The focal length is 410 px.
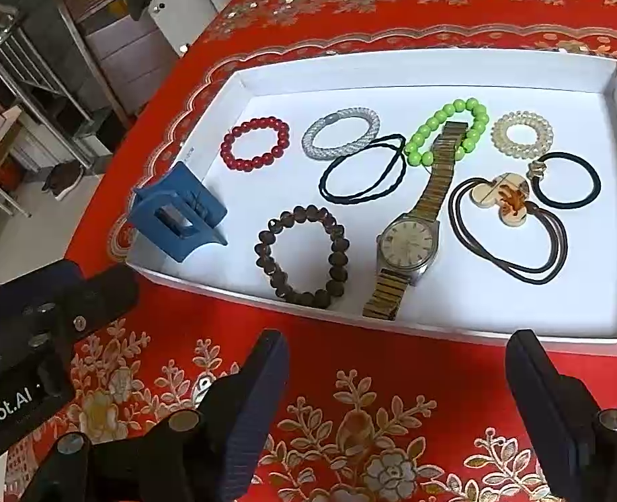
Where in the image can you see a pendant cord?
[505, 219]

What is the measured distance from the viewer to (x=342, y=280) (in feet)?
0.801

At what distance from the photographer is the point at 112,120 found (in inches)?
81.80

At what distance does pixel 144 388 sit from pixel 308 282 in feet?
0.478

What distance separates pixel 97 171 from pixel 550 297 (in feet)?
7.728

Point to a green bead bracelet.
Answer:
(479, 122)

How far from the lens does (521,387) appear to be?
0.092 meters

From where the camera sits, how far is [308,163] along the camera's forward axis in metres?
0.308

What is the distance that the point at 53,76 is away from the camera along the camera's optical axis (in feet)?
5.847

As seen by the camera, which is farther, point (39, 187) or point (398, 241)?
point (39, 187)

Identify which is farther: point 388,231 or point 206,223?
point 206,223

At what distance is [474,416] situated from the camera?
7.18 inches

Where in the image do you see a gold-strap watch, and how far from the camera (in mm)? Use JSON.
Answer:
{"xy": [408, 241], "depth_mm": 237}

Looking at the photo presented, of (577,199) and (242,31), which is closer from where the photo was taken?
(577,199)

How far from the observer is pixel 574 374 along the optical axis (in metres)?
0.169

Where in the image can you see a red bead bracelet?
(255, 143)

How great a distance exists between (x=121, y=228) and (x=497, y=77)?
35.6cm

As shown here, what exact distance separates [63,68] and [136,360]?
225.4 centimetres

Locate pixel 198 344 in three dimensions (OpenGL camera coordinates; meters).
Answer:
(-0.076, -0.063, -0.271)

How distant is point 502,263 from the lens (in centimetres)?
21.0

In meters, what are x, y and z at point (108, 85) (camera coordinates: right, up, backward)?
(-0.569, 0.433, -0.980)

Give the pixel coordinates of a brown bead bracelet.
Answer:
(302,256)
